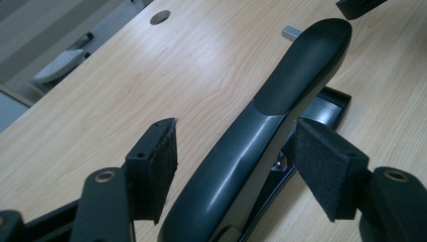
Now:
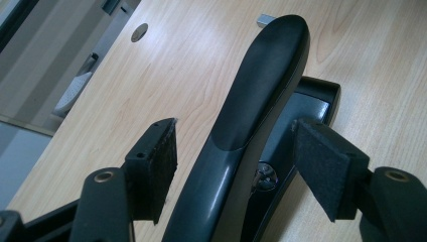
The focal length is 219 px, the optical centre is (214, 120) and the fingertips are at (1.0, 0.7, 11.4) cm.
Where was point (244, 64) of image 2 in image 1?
[291, 49]
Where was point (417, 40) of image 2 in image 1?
[419, 73]
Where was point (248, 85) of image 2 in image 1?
[295, 64]
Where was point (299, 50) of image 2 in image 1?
[342, 49]
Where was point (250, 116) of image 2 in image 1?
[294, 89]
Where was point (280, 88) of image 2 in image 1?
[322, 75]
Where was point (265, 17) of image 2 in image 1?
[290, 29]
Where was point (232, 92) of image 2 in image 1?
[279, 68]
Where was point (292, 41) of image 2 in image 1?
[339, 39]
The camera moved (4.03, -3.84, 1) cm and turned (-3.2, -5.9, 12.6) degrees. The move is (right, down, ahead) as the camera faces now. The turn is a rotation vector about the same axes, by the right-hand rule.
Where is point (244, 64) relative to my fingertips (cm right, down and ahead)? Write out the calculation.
Match in image 1: (291, 49)
Lens distortion: small
With the camera's turn undone = (291, 49) rotated by (3.2, 5.9, -12.6) degrees = (299, 13)
Shift in x = 299 − 244 = 55 px
Pixels from centre = 299 − 214 = 85 px
Depth = (focal length × move right − pixels from centre × move ahead) ÷ shift = (219 × 4.03 − 85 × 1) ÷ 55 = (882.57 − 85) ÷ 55 = 797.57 ÷ 55 = 14.5 cm
Right of the camera = (x − centre x) × depth ÷ focal length = (244 − 214) × 14.5 ÷ 219 = 2.0 cm
Down from the camera = (y − centre y) × depth ÷ focal length = (64 − 120) × 14.5 ÷ 219 = -3.7 cm
Offset = (right, down, depth) − fingertips = (2.0, -3.7, 14.5) − (1.0, 0.7, 11.4) = (1.0, -4.4, 3.1) cm
Would closing now pinch that exact spot? no
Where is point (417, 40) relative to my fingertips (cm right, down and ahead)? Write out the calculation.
Match in image 1: (419, 73)
Lens distortion: small
With the camera's turn undone = (419, 73) rotated by (3.2, 5.9, -12.6) degrees = (451, 2)
Shift in y = 2 − 40 = -38 px
Pixels from centre = 2 − 120 = -118 px
Depth = (focal length × move down − pixels from centre × move ahead) ÷ shift = (219 × (-3.84) − (-118) × 1) ÷ (-38) = (-840.96 − (-118)) ÷ (-38) = -722.96 ÷ (-38) = 19.0 cm
Right of the camera ≈ 17.8 cm
Down from the camera ≈ -7.0 cm
Offset = (right, down, depth) − fingertips = (17.8, -7.0, 19.0) − (1.0, 0.7, 11.4) = (16.8, -7.7, 7.6) cm
Would closing now pinch that exact spot? no
